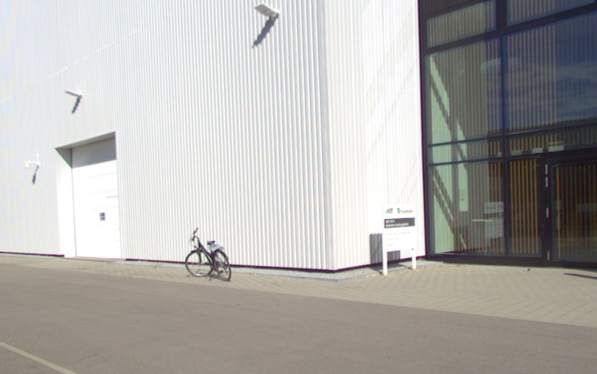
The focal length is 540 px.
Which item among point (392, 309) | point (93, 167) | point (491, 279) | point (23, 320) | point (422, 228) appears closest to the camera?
point (392, 309)

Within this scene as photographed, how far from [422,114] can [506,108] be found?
2200 mm

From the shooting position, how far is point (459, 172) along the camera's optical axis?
636 inches

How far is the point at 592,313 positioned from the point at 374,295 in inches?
127

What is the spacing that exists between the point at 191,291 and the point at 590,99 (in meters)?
9.29

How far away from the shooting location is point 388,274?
11788mm

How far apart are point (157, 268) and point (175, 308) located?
6.86m

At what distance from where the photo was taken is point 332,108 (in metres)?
12.0

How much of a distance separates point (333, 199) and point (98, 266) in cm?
985

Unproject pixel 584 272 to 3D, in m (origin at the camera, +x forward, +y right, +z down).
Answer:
(11.46, 5.89, 1.72)

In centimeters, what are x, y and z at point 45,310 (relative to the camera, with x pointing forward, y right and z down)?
(961, -463, 219)

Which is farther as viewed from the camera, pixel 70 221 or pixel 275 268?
pixel 70 221

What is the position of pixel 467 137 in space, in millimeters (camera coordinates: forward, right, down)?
(16650, 5019, -1399)

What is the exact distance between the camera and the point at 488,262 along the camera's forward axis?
13521 millimetres

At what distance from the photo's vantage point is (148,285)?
12.1 meters

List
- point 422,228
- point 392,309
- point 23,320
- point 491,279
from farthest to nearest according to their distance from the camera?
point 422,228 > point 491,279 > point 23,320 > point 392,309

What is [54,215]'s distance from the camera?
21.8m

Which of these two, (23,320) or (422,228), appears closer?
(23,320)

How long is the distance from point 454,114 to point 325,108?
18.4ft

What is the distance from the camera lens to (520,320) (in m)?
6.86

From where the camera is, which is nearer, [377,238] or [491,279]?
[491,279]

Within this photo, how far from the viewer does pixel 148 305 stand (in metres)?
9.47

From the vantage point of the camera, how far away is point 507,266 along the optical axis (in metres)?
13.0
